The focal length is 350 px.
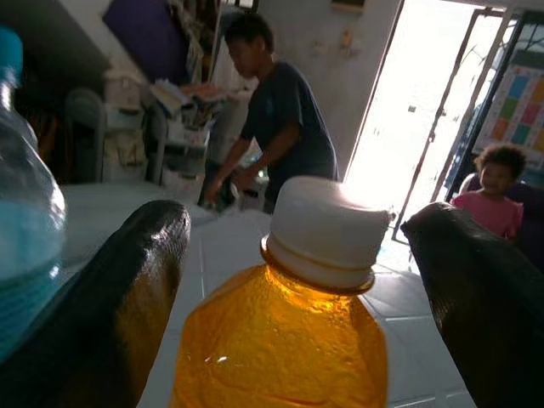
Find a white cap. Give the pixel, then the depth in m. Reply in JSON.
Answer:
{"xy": [327, 230], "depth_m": 0.074}

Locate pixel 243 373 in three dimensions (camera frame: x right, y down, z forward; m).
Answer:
(-0.007, 0.040, 0.079)

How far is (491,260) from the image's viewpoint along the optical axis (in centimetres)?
6.8

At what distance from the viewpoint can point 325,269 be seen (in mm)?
73

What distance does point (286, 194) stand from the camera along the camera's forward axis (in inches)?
3.27

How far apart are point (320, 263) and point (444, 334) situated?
0.127ft

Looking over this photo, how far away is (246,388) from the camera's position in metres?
0.079

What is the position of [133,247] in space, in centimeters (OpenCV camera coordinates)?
(-2.9, 1.0, 7.1)

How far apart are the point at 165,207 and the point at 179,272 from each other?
0.018 metres

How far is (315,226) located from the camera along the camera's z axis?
7.4 centimetres

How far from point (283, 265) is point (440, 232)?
41 millimetres

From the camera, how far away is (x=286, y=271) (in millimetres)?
72

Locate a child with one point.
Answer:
(489, 200)

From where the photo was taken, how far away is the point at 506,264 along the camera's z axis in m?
0.066

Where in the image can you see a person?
(280, 111)

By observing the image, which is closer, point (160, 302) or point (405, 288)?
point (160, 302)

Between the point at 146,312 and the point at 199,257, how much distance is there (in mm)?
386

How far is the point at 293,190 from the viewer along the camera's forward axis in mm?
82
